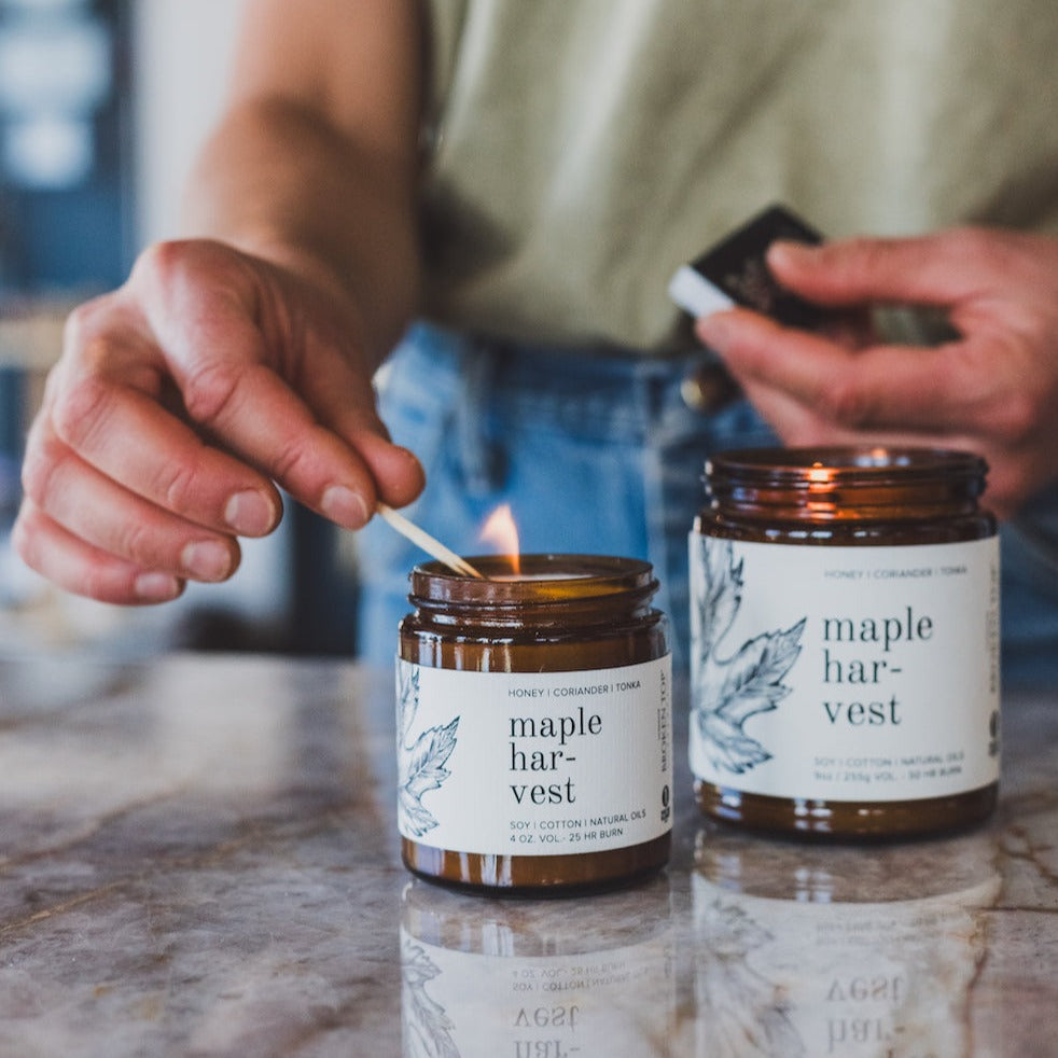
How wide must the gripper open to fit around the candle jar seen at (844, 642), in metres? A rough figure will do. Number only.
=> 0.07
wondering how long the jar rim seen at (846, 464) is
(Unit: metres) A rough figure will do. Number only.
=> 0.07
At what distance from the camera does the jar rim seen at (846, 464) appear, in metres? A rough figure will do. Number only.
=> 0.61
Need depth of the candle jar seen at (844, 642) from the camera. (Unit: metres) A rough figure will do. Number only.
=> 0.58
